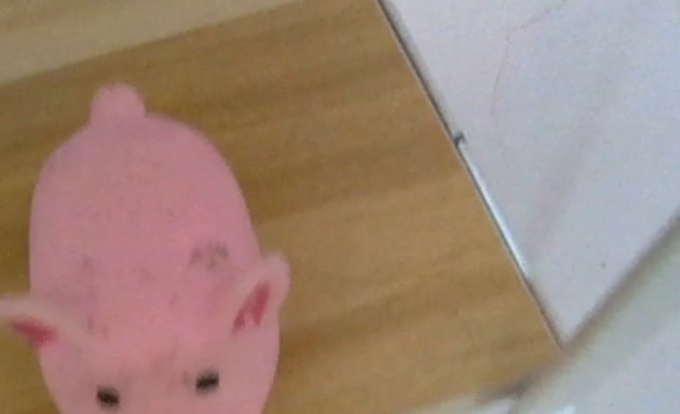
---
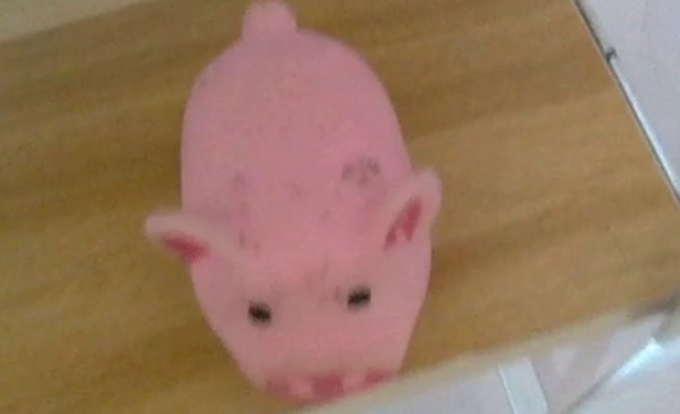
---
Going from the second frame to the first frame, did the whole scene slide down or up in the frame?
Down
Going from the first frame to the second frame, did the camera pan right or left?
Left
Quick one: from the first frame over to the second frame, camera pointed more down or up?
Down
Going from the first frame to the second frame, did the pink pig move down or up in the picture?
Up
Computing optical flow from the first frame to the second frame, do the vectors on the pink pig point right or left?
Right
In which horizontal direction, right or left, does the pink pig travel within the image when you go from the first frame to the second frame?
Right
